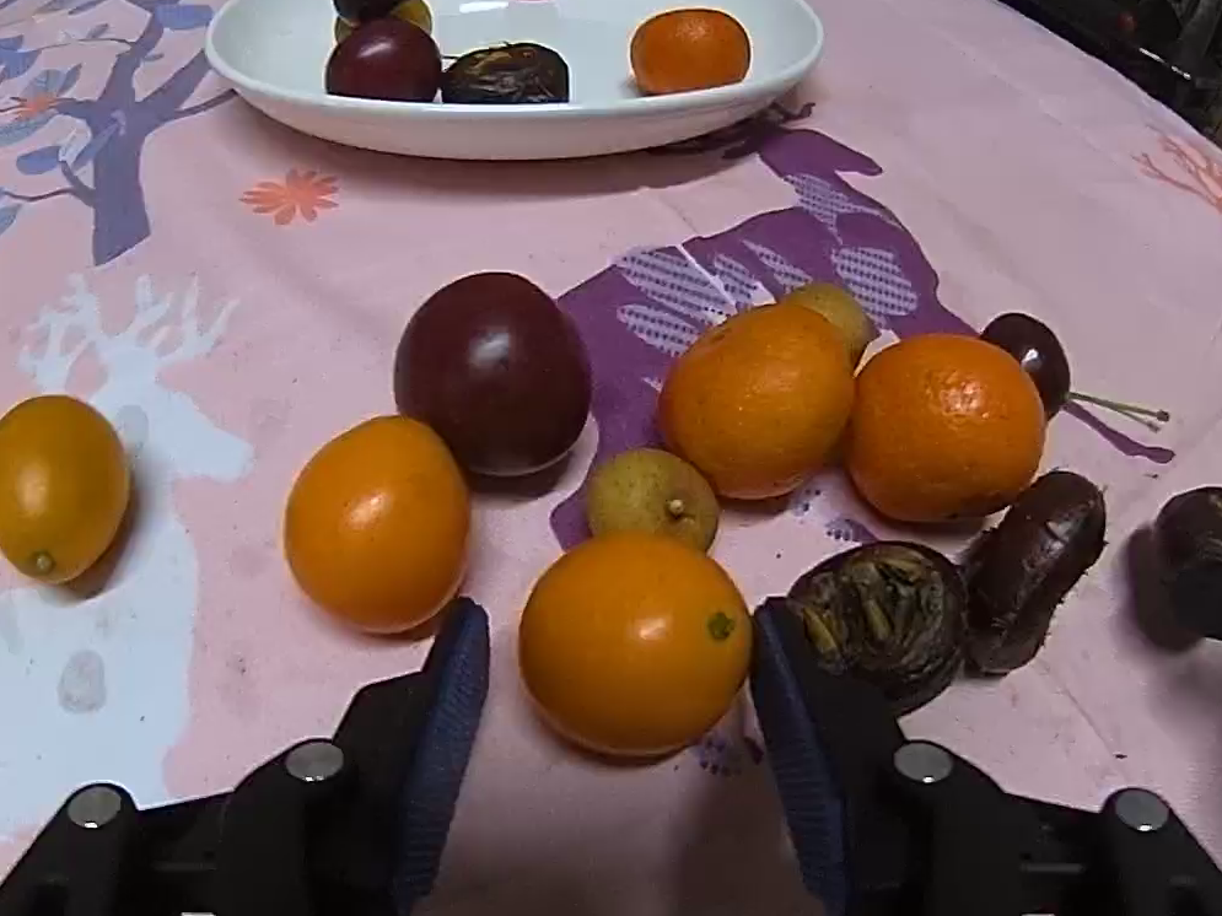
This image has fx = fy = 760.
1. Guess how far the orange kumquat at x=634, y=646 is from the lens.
Roughly 11 cm from the viewpoint.
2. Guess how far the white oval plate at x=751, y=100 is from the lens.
Roughly 22 cm from the viewpoint.
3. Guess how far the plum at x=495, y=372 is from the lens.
Roughly 14 cm from the viewpoint.
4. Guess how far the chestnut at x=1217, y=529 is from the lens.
Roughly 13 cm from the viewpoint.
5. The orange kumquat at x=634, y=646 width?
Maybe 4 cm.
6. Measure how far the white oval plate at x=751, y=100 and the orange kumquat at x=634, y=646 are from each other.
About 19 cm, straight-line.
